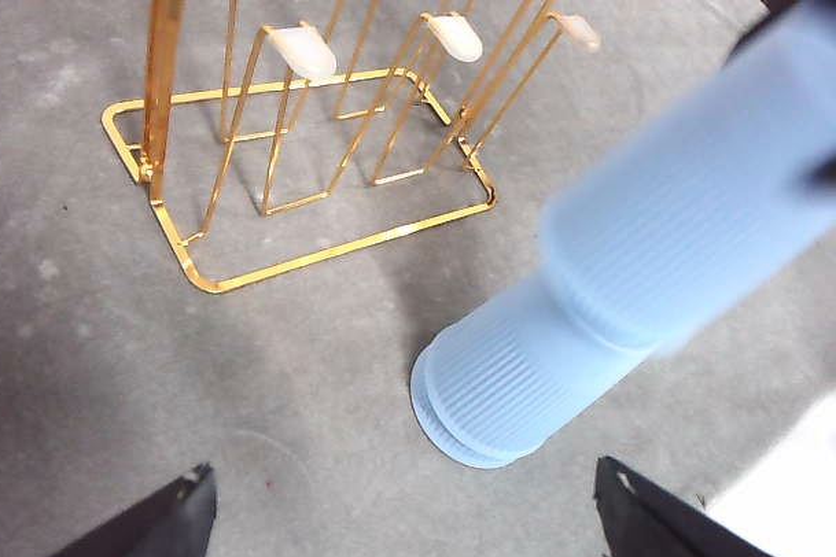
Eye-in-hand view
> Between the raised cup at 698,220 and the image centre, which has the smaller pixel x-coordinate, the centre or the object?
the centre
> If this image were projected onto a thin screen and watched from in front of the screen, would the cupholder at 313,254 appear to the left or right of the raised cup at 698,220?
left
